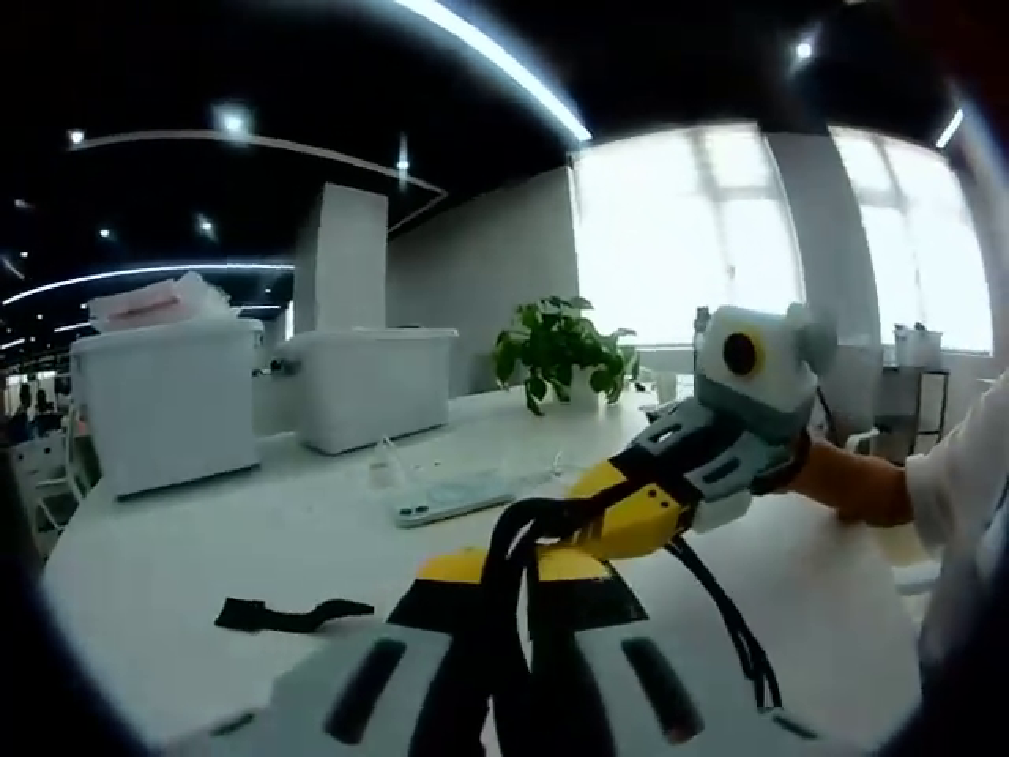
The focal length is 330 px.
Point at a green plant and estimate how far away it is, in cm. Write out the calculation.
Pixel: (552, 339)
Opposite edges: (493, 363), (618, 344)
Size in the image = √((618 − 493)² + (363 − 344)²) = 126 px
Real size ≈ 37.1 cm
Depth = focal length × real size / size in the image = 330 × 37.1 / 126 = 97.2 cm
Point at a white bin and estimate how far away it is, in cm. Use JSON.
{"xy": [372, 385], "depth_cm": 64.4}
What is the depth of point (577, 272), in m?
2.622
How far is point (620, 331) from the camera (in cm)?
94.6
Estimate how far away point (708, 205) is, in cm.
194.4
